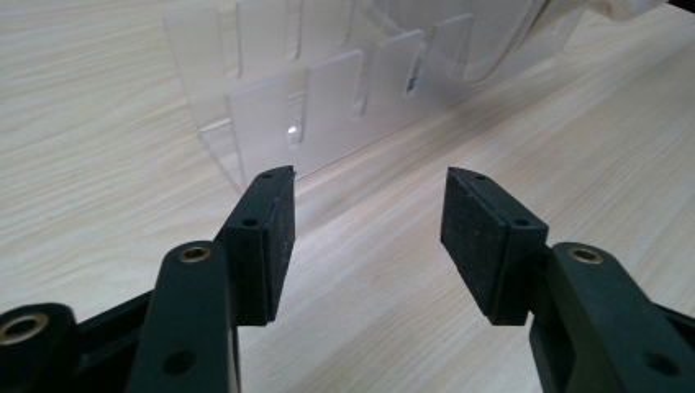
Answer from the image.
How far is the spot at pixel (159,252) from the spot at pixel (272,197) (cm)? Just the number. 10.7
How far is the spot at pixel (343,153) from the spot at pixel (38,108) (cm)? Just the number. 19.1
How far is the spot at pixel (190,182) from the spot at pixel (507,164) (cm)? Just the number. 18.9
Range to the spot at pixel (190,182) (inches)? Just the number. 7.6
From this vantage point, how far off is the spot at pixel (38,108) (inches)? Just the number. 8.6
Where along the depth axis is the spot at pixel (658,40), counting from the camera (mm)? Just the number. 353
